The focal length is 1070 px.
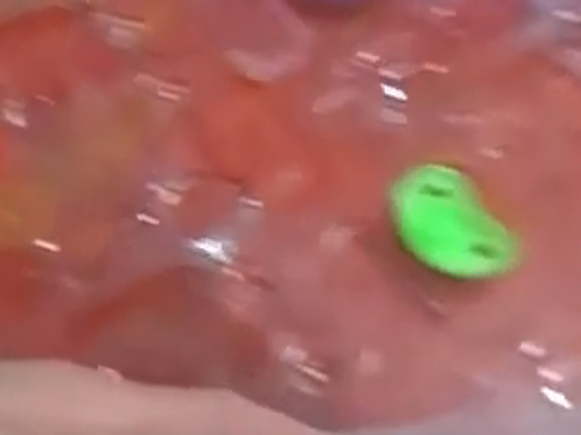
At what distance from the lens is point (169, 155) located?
411mm

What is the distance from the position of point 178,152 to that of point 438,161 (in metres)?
0.099

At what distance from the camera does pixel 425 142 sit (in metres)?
0.407

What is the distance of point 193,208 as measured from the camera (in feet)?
1.274

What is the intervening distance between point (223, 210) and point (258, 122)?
0.050m

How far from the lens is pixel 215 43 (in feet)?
1.410

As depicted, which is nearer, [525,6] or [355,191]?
[355,191]

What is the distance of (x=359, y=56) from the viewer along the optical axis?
42.6 cm

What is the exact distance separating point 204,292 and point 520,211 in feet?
0.394

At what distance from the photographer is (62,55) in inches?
16.83

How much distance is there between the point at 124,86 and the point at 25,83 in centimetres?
4.0

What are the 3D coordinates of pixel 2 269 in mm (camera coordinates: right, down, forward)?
(-107, 19, 395)

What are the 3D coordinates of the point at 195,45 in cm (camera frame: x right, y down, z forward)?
(-3.8, -6.9, 43.1)

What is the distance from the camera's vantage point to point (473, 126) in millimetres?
405

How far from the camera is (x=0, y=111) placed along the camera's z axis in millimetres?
419

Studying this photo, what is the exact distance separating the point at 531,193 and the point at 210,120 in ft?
0.411

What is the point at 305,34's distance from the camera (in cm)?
43.5

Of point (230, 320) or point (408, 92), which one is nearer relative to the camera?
point (230, 320)

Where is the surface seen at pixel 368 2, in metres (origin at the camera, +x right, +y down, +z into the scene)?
(0.033, -0.090, 0.448)

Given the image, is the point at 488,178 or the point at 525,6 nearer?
the point at 488,178

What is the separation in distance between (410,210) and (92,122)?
0.131 metres
